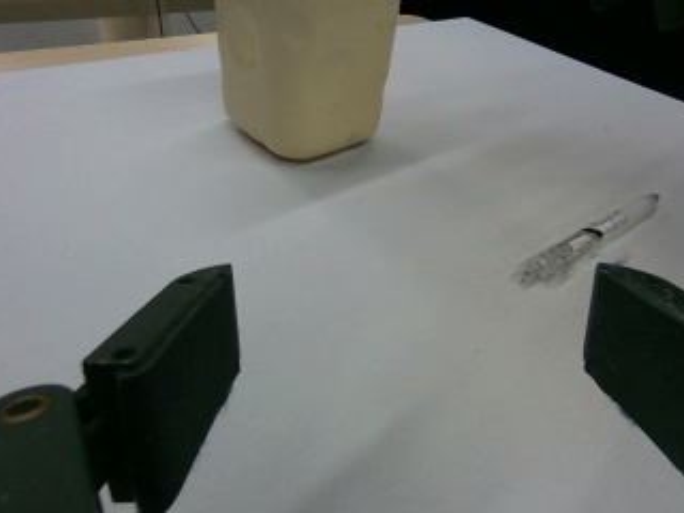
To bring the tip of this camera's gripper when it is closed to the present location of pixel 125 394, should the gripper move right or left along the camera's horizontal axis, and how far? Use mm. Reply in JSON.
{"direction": "left", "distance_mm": 46}

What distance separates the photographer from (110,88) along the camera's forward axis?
1.122 ft

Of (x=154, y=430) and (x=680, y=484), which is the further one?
(x=680, y=484)

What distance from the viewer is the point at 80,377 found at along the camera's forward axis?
167 mm

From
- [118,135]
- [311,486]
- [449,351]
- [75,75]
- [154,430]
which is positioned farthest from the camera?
[75,75]

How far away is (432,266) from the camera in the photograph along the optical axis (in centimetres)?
23.0

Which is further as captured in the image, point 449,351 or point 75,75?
point 75,75

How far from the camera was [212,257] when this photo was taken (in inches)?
8.64

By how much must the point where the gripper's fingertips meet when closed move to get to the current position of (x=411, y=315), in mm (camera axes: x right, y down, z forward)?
(13, 18, 91)

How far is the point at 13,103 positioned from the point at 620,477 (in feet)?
1.266

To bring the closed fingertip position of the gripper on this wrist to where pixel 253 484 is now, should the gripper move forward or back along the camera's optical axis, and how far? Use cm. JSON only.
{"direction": "forward", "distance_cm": 3.2}

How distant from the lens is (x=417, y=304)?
209mm

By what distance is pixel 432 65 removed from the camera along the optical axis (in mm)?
459

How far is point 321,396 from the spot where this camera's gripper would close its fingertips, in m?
0.076

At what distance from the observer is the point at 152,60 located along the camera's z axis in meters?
0.387

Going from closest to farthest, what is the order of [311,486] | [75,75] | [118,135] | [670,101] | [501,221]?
[311,486], [501,221], [118,135], [75,75], [670,101]

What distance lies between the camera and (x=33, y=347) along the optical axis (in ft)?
0.573

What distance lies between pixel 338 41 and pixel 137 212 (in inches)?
5.29

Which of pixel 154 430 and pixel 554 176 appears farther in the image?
pixel 554 176

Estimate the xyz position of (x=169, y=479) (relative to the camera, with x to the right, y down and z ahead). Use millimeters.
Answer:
(-25, 33, 70)

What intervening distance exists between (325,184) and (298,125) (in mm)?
37

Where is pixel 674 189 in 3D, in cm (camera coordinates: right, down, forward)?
(24.2, -4.9, 31.8)

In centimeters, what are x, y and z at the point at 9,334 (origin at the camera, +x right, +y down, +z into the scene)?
(-12.1, 2.9, 17.8)

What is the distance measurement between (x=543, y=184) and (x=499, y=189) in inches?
1.44

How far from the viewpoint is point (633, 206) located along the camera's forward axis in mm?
278

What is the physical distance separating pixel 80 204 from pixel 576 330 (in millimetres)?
247

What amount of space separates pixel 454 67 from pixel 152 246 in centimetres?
36.2
